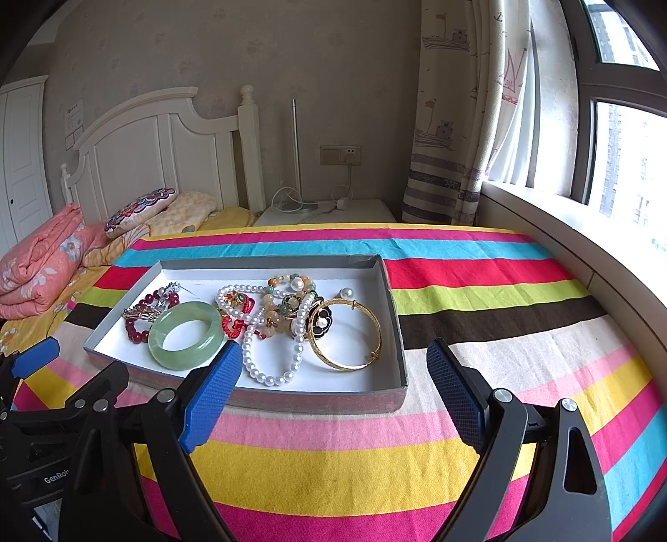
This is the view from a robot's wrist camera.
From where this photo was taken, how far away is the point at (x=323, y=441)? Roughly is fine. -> Maybe 14 centimetres.
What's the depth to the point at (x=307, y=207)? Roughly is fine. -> Depth: 102 centimetres.
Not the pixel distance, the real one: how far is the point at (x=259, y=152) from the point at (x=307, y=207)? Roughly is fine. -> Looks like 33 centimetres.
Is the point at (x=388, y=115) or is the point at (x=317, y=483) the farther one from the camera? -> The point at (x=388, y=115).
